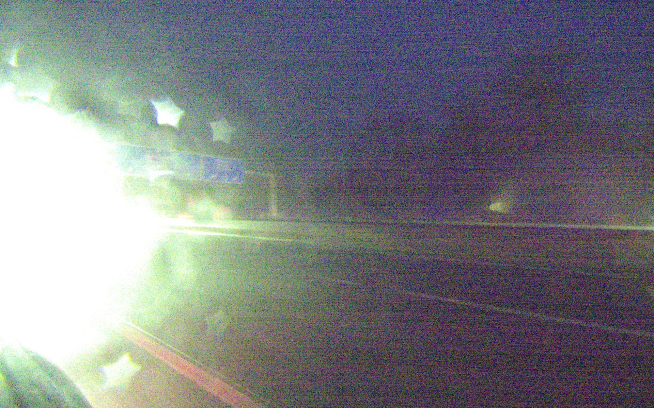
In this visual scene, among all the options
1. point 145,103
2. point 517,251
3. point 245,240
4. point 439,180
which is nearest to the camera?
point 145,103

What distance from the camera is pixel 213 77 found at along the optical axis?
4.33 feet

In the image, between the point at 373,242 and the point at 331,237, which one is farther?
the point at 331,237

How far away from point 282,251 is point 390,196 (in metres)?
40.2

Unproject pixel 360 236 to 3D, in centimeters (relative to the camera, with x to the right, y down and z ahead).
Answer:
(138, 118, 1225)

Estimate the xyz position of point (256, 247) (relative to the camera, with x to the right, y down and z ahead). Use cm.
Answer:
(-241, 159, 1251)

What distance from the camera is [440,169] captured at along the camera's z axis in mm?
55692

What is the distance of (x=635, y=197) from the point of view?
41.0 m

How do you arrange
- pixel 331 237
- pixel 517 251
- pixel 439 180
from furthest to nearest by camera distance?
pixel 439 180
pixel 331 237
pixel 517 251

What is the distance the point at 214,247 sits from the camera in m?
12.5

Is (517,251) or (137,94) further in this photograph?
(517,251)

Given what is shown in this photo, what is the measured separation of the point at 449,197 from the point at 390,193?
1181 centimetres

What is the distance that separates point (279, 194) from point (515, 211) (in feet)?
167

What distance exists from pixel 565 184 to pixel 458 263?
41618mm

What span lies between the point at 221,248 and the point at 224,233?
5.84 metres

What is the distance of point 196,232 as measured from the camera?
771 inches

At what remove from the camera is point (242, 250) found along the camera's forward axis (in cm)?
1171

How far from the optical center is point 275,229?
15.3 meters

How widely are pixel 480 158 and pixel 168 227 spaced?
52513 mm

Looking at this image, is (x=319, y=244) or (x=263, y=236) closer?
(x=319, y=244)

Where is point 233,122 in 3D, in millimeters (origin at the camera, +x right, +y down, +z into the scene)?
(-522, -462, 1995)

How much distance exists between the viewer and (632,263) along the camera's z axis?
7.36 m

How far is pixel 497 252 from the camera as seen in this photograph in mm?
9181
